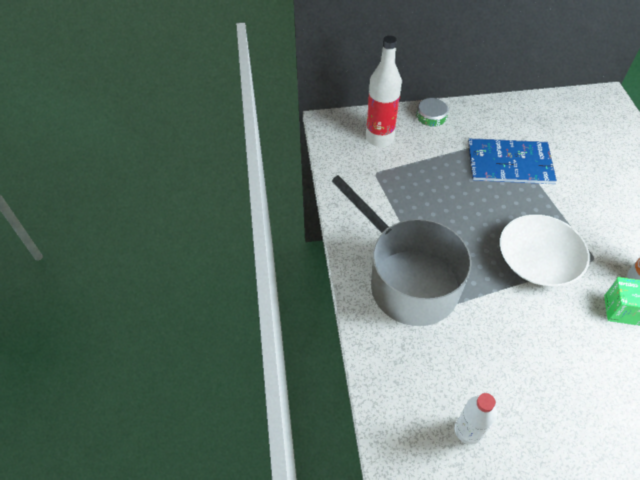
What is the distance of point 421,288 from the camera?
4.175ft

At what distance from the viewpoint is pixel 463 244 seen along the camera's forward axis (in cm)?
121.0

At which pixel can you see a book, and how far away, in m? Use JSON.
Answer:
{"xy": [511, 161], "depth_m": 1.487}

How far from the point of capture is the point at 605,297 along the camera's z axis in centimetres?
125.4

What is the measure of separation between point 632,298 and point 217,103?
1916mm

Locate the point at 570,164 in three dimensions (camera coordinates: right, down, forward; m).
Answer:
(0.645, -0.194, 1.495)

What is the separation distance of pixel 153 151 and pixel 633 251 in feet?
5.944

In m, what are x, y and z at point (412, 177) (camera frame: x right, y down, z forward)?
(0.234, -0.158, 1.472)

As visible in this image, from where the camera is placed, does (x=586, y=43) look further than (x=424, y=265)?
Yes

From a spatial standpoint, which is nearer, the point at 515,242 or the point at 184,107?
the point at 515,242

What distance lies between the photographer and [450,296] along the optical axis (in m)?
1.143

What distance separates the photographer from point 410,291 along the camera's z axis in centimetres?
126.8

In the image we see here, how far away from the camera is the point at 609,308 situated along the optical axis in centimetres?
122.5

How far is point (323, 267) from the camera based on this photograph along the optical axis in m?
2.057

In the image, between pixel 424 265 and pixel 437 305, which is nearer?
pixel 437 305

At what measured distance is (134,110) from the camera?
8.375ft

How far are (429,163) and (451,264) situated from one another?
0.329 metres

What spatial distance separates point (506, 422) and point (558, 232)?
472mm
